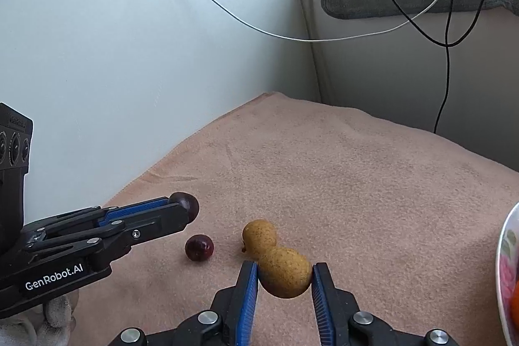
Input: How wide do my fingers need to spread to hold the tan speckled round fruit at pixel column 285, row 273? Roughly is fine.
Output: 24 mm.
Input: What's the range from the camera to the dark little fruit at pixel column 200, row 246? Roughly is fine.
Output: 198 mm.
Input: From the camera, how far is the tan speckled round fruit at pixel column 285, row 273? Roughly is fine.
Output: 109 mm.
